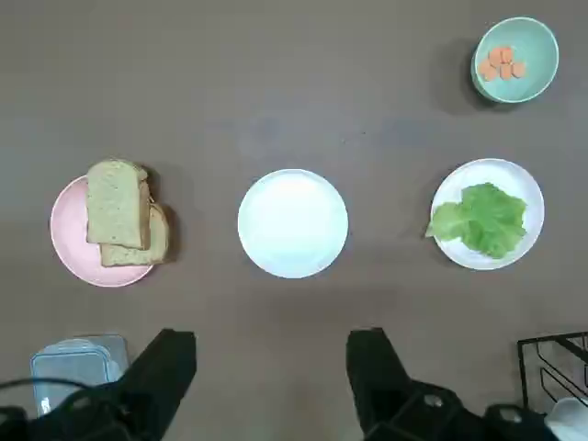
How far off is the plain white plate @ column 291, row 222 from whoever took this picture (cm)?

About 61.1cm

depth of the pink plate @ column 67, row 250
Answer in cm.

About 61.6cm

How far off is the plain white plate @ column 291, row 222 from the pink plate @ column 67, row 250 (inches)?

About 15.5in

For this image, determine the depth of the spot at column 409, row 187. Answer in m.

About 0.601m

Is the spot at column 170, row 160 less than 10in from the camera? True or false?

False

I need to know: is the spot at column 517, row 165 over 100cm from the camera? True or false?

False

